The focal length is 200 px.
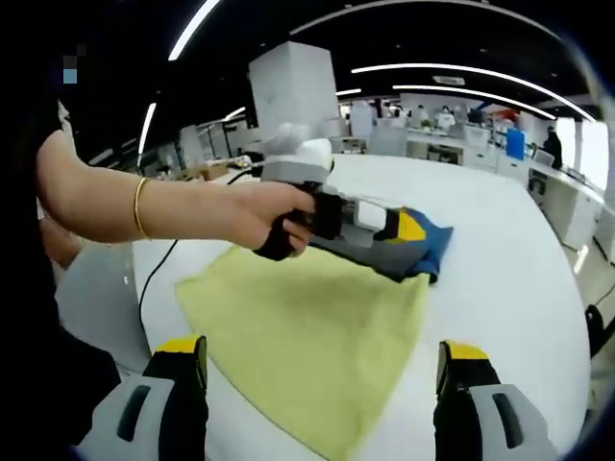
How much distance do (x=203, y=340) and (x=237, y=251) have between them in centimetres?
30.1

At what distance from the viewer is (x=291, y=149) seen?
0.178m

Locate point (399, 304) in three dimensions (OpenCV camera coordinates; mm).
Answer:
(97, 70, 223)

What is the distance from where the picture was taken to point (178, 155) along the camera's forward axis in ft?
14.075

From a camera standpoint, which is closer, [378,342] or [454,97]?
[378,342]

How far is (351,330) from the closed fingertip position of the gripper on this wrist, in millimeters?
90

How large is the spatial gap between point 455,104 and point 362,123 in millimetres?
4607

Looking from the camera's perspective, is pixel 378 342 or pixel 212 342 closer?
pixel 378 342

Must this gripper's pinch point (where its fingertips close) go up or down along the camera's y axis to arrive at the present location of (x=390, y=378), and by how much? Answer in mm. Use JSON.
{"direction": "down", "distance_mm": 67}

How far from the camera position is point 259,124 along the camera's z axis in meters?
2.985

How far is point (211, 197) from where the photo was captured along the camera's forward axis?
0.144 metres

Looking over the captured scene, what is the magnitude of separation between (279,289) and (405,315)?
0.170 metres

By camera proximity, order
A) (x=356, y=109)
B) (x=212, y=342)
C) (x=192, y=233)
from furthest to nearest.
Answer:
(x=356, y=109) > (x=212, y=342) > (x=192, y=233)

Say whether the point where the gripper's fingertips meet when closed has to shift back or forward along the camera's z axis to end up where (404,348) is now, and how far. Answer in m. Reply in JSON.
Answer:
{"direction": "forward", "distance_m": 0.048}

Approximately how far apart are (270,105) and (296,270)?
3.399 m

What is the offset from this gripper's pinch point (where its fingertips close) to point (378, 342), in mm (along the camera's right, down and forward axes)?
(51, 44, 61)

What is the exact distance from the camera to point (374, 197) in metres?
0.507

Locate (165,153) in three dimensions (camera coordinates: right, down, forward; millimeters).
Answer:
(-4149, -2551, 3969)

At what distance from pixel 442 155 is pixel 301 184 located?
15.551ft

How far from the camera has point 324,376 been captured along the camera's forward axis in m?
0.167

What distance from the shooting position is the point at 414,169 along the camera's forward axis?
2.383 feet

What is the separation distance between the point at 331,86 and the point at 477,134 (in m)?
2.571

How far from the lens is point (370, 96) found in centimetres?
496.7

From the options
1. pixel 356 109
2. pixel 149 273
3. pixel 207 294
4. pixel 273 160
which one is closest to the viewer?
pixel 273 160

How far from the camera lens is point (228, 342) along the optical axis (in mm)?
209

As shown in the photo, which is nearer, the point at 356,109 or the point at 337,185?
the point at 337,185

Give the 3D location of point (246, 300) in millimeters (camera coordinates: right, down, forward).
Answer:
(-100, 75, 267)
